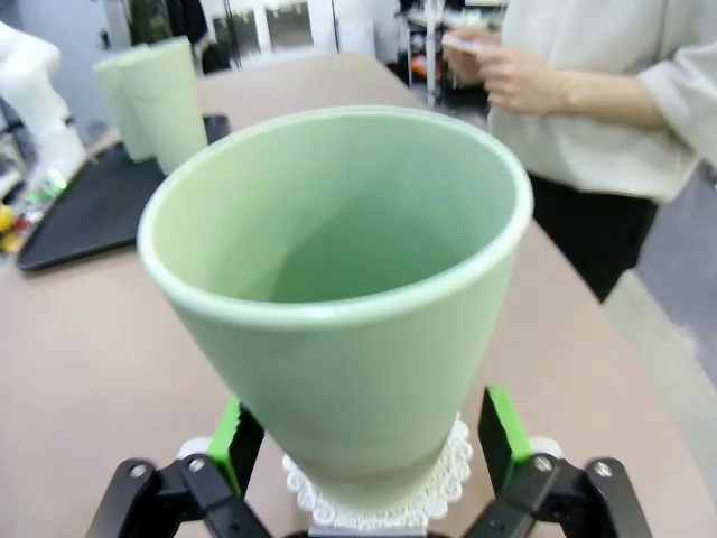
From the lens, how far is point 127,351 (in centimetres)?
25.9

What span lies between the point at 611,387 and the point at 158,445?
0.272 metres

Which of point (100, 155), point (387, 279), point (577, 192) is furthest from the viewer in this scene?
point (100, 155)

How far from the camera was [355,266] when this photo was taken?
0.146 m

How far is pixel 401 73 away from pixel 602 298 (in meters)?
3.184

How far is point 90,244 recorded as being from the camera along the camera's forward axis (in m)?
0.365

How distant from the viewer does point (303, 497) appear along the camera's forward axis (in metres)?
0.180

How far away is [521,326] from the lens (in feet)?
0.816

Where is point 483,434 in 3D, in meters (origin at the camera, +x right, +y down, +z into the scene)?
(0.042, 0.052, 0.128)

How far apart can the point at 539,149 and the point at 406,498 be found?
0.474 m

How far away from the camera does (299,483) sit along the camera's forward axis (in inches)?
7.34

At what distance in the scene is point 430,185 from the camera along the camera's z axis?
0.388 feet

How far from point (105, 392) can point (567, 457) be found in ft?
0.949

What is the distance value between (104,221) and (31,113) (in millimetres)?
561

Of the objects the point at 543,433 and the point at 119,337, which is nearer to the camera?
the point at 543,433

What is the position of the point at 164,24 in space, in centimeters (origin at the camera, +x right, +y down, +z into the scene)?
(-184.1, -241.7, 291.9)

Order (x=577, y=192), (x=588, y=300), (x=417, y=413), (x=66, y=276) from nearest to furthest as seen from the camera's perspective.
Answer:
(x=417, y=413)
(x=588, y=300)
(x=66, y=276)
(x=577, y=192)

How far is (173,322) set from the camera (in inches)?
10.93

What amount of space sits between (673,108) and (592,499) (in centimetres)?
43.8

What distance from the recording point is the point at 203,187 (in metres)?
0.100

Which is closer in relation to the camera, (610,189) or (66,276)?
(66,276)

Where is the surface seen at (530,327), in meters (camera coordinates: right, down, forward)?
(0.110, 0.029, 0.247)

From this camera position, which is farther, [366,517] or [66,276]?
[66,276]
